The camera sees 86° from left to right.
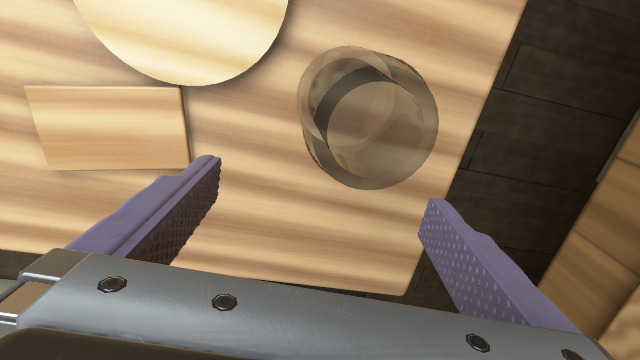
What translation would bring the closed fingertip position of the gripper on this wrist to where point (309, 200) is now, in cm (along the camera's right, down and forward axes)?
(-1.3, 1.3, 19.1)

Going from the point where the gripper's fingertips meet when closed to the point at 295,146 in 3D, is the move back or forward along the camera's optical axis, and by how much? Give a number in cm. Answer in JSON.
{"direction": "forward", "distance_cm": 16.4}

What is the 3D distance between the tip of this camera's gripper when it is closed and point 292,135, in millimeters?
170

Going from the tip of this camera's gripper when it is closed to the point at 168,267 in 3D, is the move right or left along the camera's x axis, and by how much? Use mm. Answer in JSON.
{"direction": "left", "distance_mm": 33}

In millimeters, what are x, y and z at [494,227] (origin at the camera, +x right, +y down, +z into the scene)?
(664, 181, 1318)

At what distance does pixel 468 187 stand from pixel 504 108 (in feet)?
0.950

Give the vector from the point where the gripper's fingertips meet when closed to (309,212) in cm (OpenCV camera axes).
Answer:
(-1.3, 2.6, 19.7)

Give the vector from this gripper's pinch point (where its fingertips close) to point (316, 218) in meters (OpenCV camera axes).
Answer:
(-0.006, 0.033, 0.201)

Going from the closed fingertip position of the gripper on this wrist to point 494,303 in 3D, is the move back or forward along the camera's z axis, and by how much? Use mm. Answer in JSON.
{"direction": "back", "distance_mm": 71}

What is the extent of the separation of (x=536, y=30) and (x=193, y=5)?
110.7 centimetres

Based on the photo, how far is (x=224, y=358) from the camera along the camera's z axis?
54 mm

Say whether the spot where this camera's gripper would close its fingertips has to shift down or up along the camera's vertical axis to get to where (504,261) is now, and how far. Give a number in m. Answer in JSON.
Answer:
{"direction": "down", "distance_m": 0.021}

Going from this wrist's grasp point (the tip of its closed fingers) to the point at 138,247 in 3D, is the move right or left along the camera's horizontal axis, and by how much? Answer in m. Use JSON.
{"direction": "left", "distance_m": 0.052}

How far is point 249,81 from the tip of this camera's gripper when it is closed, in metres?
0.180

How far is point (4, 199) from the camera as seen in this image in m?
0.341

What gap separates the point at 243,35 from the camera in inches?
11.43

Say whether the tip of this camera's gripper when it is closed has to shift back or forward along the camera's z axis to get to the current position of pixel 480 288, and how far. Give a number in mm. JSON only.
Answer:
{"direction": "back", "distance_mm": 62}

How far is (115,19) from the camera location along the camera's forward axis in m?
0.276

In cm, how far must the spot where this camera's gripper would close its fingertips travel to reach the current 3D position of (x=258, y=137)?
17.6

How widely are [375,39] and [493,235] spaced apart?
4.063 feet
